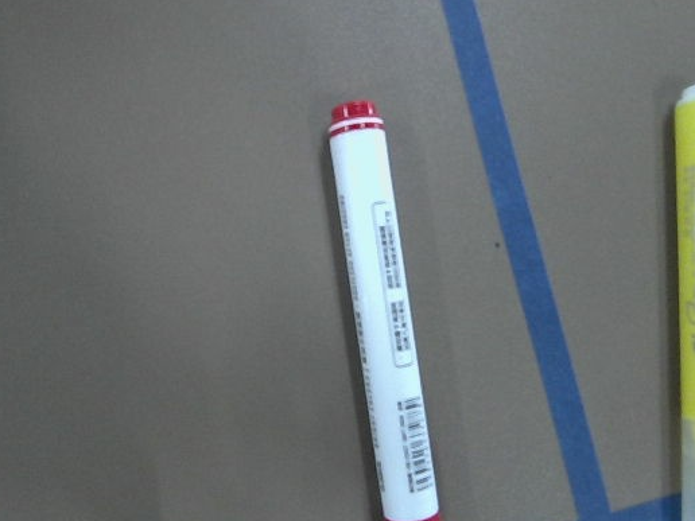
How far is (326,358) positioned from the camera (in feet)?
0.568

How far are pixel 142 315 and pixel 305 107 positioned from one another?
73 mm

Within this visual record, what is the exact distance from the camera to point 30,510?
0.165m

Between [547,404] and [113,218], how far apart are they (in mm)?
131

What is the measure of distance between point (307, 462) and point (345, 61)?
113 millimetres

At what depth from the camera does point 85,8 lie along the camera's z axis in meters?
0.172

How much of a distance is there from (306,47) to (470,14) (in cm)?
4.9

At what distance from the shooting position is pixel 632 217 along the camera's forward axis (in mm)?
183

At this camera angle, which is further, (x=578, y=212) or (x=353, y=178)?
(x=578, y=212)

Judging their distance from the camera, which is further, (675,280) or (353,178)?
(675,280)

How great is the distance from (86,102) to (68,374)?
0.245 feet

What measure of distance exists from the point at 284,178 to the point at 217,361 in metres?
0.054

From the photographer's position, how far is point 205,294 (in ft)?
0.562

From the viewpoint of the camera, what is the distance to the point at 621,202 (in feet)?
0.599

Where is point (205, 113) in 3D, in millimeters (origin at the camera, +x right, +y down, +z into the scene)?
(-40, -41, 173)

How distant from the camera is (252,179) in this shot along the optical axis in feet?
0.569

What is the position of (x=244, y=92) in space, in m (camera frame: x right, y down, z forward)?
(-0.029, -0.047, 0.174)

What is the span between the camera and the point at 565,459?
6.99 inches

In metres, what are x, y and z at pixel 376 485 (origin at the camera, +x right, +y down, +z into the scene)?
(0.008, 0.062, 0.173)

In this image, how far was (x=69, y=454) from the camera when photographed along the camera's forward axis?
166 mm
